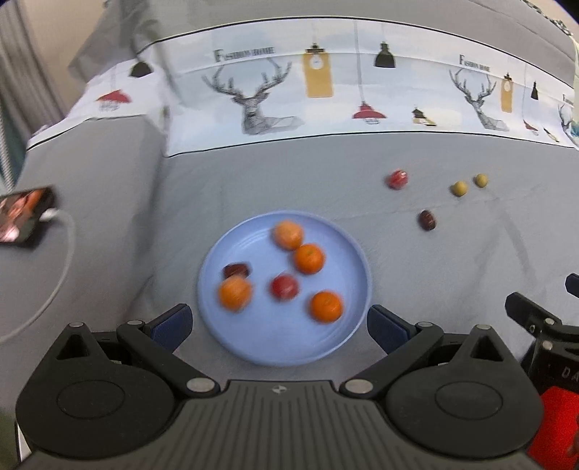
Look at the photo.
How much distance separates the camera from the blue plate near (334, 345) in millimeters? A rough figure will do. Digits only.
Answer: 258
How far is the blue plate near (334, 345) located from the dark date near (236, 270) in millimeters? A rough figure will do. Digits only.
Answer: 140
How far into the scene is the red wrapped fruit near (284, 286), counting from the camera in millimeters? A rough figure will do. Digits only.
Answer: 294
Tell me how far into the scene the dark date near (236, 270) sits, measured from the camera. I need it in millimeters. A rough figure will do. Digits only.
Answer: 311
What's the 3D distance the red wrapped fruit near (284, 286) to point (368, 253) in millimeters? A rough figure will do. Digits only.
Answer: 123
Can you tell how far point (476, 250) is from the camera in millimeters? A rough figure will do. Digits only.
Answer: 326
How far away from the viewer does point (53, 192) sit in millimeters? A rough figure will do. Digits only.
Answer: 208
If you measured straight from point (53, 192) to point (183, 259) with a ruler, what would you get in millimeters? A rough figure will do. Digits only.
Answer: 194
